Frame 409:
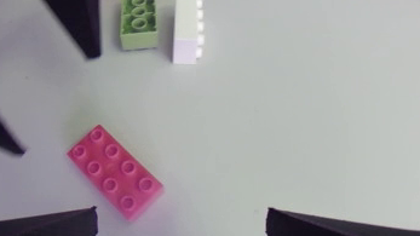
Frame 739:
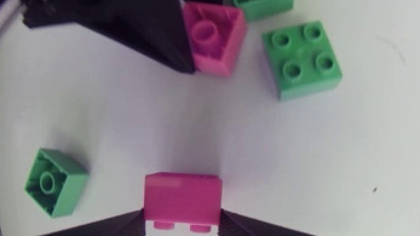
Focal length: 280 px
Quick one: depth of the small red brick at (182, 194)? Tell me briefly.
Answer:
That's 4 in.
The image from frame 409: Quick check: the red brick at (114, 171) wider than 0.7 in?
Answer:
Yes.
